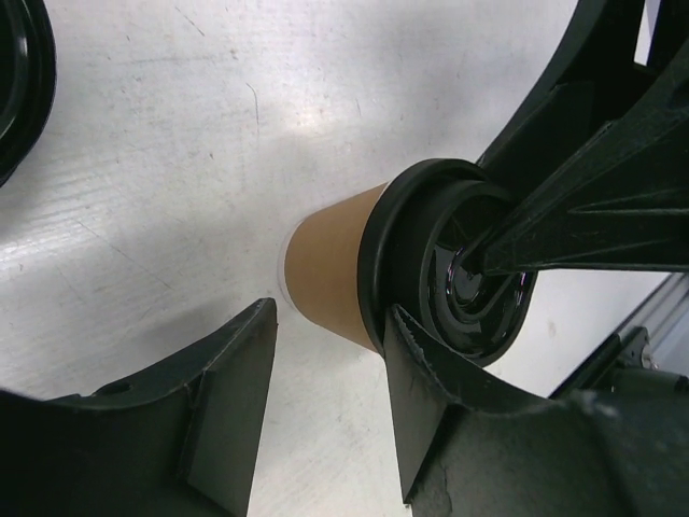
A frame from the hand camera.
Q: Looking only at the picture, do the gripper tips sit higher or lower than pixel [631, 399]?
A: higher
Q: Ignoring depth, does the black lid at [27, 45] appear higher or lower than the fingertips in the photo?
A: higher
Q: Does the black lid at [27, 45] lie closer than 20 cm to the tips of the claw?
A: yes
